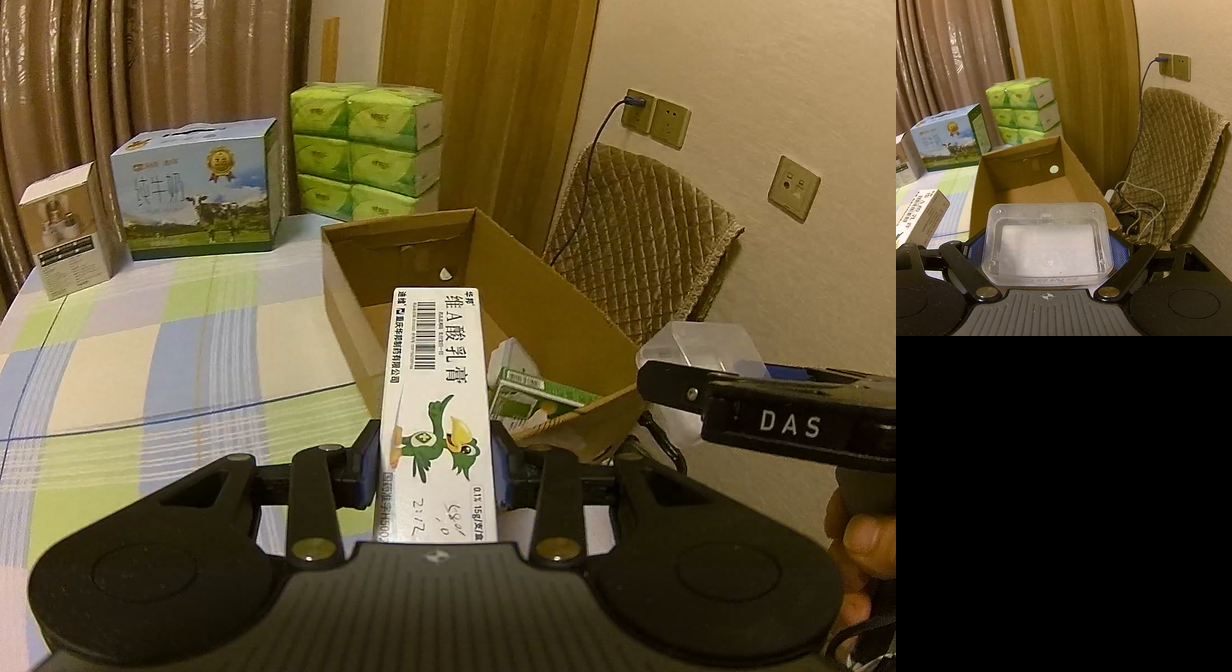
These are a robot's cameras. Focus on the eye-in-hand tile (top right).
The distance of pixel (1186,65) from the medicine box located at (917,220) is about 31.2 inches.
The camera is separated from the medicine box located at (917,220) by 6.3 inches.
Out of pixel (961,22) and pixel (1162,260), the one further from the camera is pixel (961,22).
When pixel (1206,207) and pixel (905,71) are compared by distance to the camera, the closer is pixel (1206,207).
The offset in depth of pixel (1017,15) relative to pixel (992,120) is -9.8 inches.
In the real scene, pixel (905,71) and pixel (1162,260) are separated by 70.4 inches, point to point.
